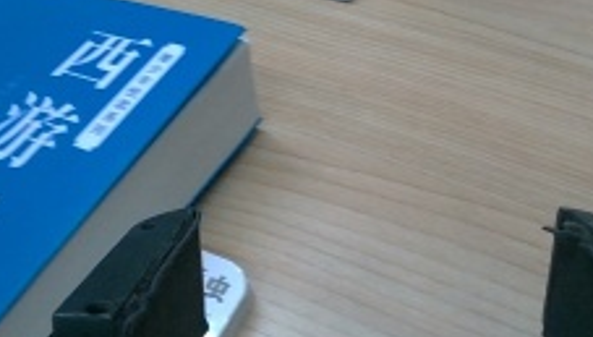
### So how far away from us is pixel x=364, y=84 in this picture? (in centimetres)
22.5cm.

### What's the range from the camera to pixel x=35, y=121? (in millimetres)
167mm.

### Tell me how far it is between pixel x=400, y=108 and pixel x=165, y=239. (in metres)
0.148m.

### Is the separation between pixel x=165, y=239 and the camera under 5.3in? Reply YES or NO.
YES.

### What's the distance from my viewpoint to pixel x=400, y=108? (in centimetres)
21.4cm.

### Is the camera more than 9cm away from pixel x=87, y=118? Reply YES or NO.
YES.

